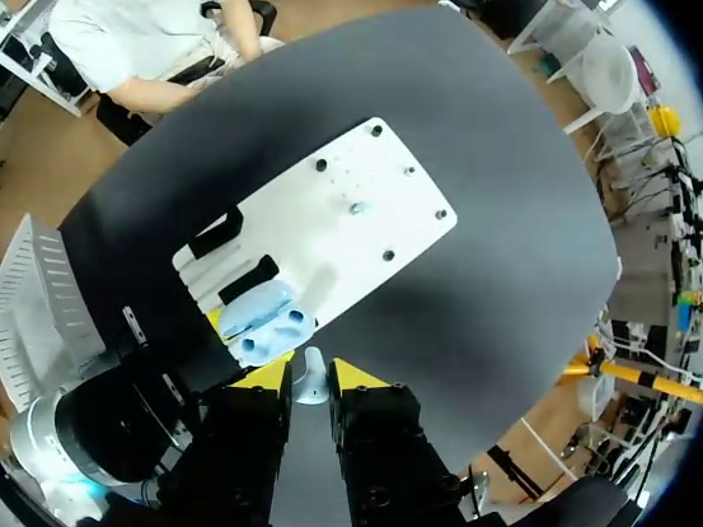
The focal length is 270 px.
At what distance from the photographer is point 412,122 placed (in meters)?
0.307

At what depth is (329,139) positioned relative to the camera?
291 mm

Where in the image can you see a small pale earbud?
(309, 381)

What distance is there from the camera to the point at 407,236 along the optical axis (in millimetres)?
290

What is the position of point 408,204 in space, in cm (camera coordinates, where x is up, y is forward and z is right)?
(6.6, 29.2, 6.5)

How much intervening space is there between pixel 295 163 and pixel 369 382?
0.256 m

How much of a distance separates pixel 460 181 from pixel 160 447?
399 millimetres

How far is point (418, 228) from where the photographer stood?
292mm

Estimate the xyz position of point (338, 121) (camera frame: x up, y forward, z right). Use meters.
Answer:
(0.172, 0.294, -0.011)

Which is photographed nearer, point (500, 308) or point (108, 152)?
point (500, 308)

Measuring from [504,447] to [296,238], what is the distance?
902mm

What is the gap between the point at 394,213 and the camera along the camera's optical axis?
289 millimetres

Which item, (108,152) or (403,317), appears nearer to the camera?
(403,317)

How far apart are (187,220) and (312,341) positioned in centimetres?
19.8

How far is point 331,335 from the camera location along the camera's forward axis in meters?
0.281

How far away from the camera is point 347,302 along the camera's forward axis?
27.8cm

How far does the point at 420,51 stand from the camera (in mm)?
320

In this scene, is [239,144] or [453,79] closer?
[239,144]
